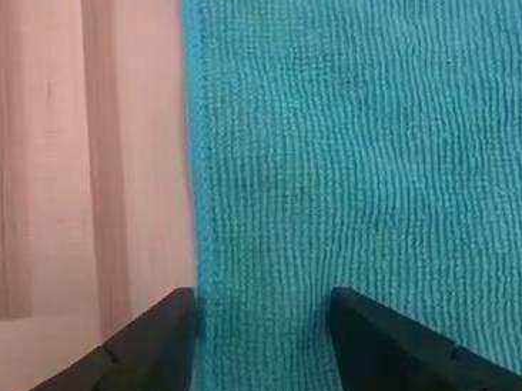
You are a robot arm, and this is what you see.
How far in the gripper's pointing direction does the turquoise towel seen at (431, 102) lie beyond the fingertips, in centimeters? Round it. The turquoise towel seen at (431, 102) is 2 centimeters ahead.
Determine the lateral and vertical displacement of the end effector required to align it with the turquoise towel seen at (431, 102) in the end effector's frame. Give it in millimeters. The in-plane displacement from the gripper axis to the turquoise towel seen at (431, 102) amounts to 40 millimeters right and 45 millimeters up.
